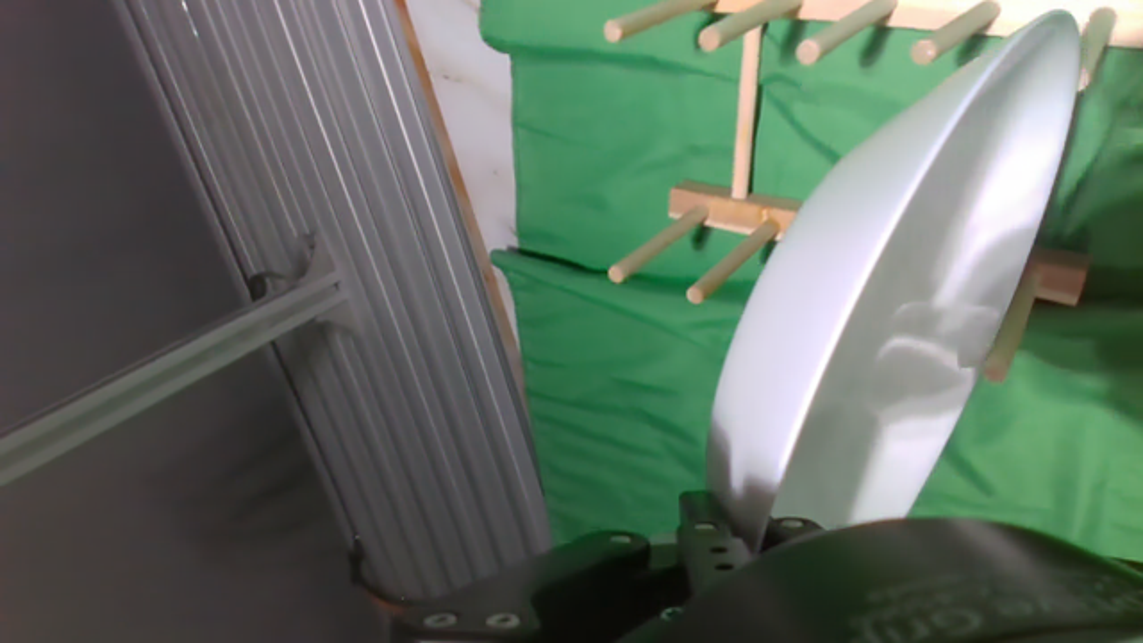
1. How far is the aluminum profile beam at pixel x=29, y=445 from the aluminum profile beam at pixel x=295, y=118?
306 mm.
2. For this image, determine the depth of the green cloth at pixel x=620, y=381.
572 mm.
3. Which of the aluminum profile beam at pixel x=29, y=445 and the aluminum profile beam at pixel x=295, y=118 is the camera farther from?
The aluminum profile beam at pixel x=295, y=118.
